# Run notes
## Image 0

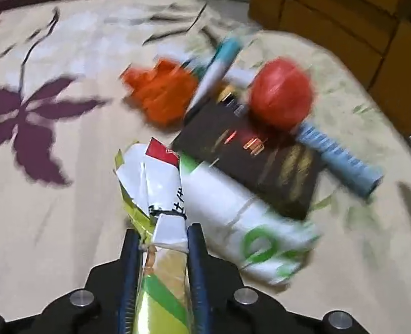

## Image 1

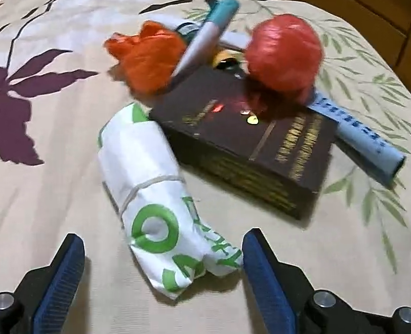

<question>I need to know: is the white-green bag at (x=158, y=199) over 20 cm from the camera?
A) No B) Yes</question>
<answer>A)</answer>
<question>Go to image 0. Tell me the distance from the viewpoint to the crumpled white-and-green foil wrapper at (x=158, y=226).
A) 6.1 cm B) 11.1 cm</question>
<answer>B)</answer>
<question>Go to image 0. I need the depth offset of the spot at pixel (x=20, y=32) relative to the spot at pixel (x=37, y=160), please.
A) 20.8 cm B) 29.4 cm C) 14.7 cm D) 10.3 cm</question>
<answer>C)</answer>
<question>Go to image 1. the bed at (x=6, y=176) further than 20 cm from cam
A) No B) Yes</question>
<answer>A)</answer>
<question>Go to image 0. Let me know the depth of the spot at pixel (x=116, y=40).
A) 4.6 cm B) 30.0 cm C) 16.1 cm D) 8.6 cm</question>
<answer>B)</answer>
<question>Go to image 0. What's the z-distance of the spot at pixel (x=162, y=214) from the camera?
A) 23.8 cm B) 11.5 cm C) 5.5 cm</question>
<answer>B)</answer>
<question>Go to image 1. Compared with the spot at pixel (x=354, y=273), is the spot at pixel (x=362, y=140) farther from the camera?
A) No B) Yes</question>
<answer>B)</answer>
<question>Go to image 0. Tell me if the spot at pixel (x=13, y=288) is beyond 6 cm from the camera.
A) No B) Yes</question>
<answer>B)</answer>
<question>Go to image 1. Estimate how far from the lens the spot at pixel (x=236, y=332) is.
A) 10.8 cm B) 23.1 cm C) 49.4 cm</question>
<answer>A)</answer>
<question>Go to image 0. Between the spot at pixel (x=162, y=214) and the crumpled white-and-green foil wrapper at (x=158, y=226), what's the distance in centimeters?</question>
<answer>0.6 cm</answer>
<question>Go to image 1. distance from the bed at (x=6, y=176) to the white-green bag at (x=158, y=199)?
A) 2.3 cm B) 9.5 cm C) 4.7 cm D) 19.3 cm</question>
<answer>B)</answer>
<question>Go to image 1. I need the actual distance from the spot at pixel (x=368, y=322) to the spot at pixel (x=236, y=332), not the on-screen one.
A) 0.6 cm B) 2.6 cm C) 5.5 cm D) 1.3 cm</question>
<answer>C)</answer>
